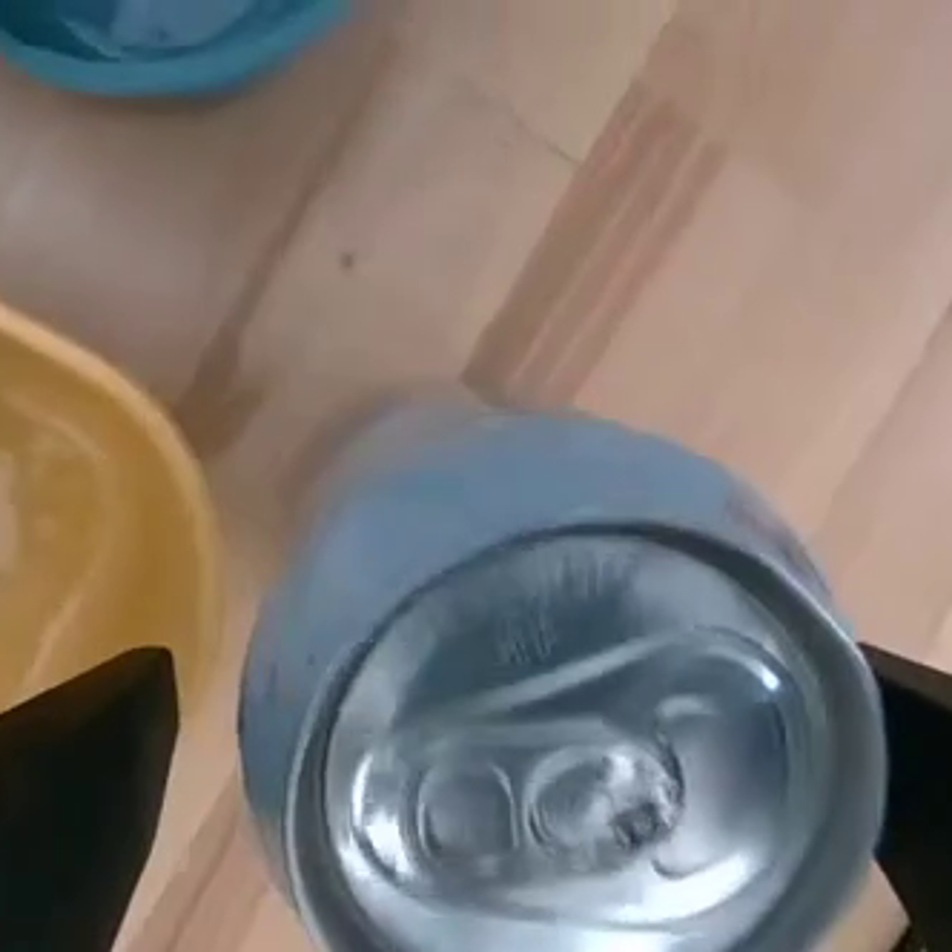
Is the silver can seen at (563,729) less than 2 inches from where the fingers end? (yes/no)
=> Yes.
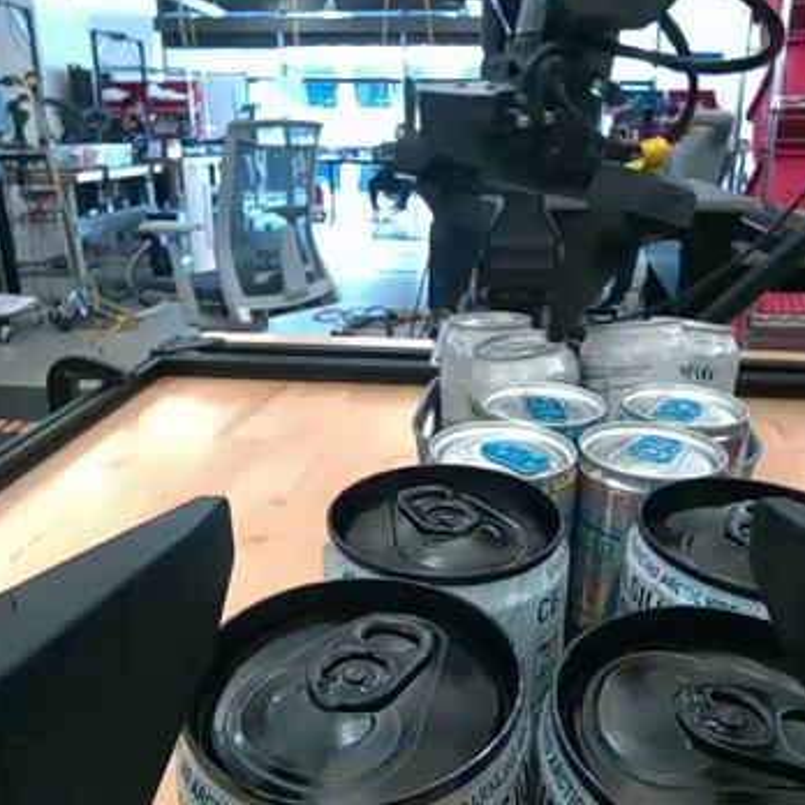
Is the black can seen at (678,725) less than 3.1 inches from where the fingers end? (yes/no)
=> Yes.
